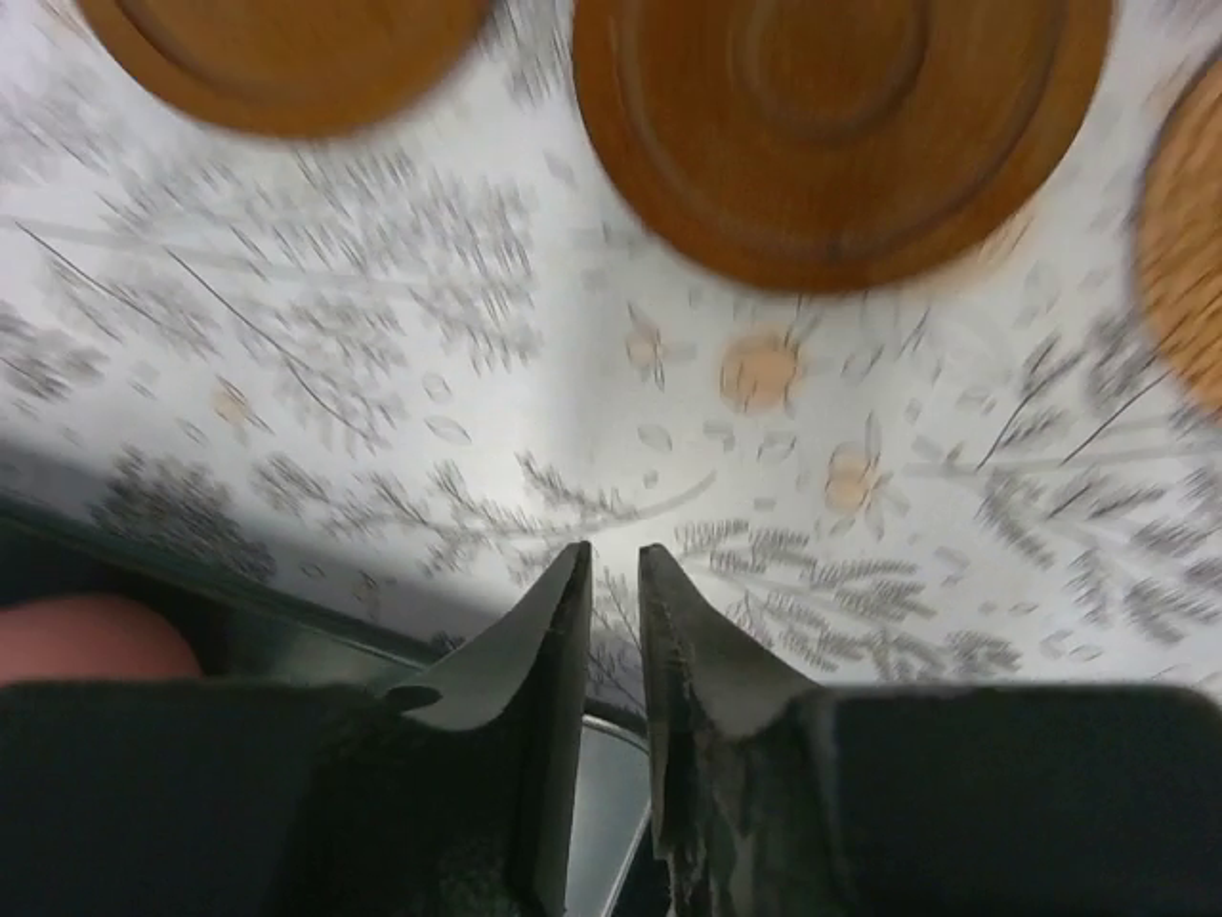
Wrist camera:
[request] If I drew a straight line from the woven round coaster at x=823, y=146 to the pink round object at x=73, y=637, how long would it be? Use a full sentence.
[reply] The distance separating the woven round coaster at x=823, y=146 and the pink round object at x=73, y=637 is roughly 9.0 in.
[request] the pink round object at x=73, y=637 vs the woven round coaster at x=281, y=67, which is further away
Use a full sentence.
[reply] In terms of distance to the camera, between the pink round object at x=73, y=637 and the woven round coaster at x=281, y=67 the larger belongs to the pink round object.
